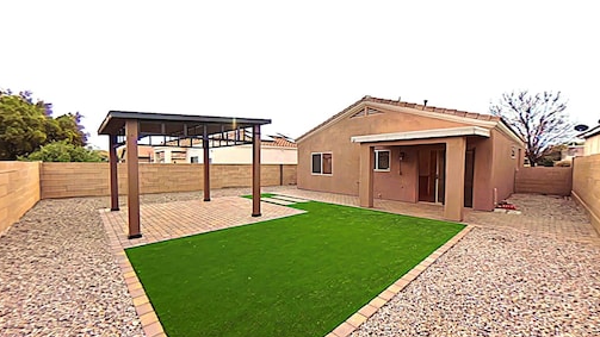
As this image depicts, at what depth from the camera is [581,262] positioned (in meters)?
4.47

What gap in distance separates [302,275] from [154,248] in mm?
3162

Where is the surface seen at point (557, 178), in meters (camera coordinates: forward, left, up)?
(14.21, -13.56, -0.52)

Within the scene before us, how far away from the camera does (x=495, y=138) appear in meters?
9.26

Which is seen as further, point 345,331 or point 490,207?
point 490,207

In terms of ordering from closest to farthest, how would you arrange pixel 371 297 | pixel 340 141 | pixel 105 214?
pixel 371 297 < pixel 105 214 < pixel 340 141

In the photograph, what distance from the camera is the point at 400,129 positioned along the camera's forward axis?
11.0m

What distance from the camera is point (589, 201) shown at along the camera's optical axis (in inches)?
320

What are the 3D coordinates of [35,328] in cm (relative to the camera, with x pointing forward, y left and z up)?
(268, 256, -155)

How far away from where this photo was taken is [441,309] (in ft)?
9.99

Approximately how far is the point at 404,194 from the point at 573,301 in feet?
26.4

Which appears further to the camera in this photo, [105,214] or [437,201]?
[437,201]

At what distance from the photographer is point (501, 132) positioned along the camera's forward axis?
1025 cm

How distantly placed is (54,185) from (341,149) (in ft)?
42.2

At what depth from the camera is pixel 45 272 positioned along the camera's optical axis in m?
4.14

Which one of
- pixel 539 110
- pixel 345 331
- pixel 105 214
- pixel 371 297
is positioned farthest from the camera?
pixel 539 110

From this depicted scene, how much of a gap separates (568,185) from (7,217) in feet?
71.3

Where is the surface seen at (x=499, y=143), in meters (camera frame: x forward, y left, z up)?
(9.98, -7.32, 0.90)

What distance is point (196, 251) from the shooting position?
511 centimetres

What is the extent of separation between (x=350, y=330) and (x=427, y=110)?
30.7ft

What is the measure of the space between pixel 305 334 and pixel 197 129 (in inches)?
320

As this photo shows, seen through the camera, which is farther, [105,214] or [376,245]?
[105,214]

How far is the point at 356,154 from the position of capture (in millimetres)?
13035
